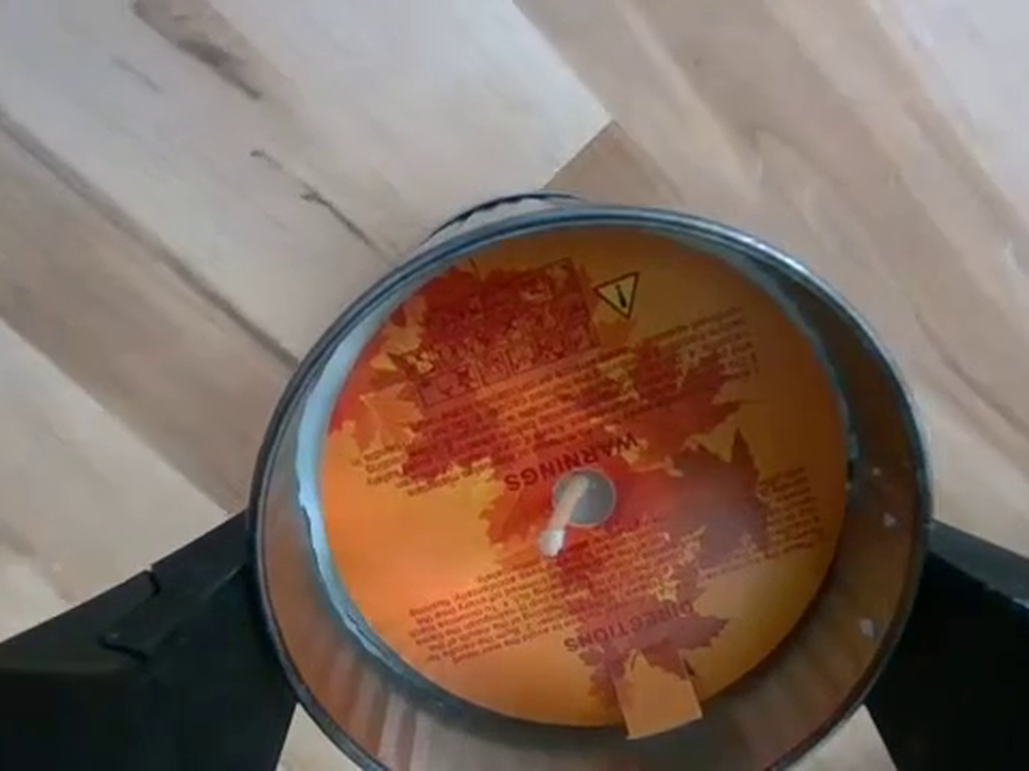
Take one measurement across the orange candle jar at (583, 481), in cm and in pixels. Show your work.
Actual size ~ 7.3 cm
Edges: (264, 481), (922, 481)
Size in the image = 922 - 264 = 658 px
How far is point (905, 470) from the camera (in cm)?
7.7
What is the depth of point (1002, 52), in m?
0.138
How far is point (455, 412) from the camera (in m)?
0.085
